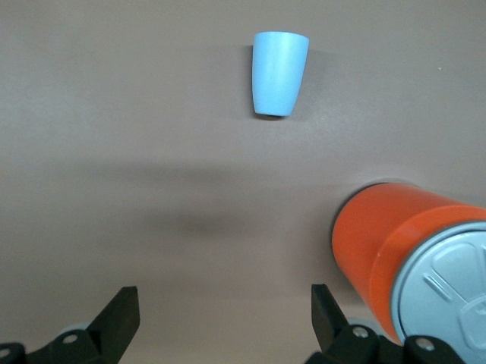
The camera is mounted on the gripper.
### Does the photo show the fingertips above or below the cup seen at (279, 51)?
The fingertips appear below the cup seen at (279, 51) in the photo.

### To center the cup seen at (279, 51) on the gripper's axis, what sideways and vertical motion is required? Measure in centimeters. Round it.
It's 6 cm to the right and 20 cm up.

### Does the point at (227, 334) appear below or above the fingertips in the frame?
The point at (227, 334) appears below the fingertips in the frame.

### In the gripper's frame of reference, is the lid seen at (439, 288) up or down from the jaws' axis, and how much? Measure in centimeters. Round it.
The gripper should go 6 cm down.

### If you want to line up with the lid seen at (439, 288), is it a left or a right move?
Going by the photo, right.

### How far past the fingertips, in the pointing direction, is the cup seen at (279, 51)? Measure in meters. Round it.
0.24 m more.

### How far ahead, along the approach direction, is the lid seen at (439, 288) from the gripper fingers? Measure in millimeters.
112 mm or so.

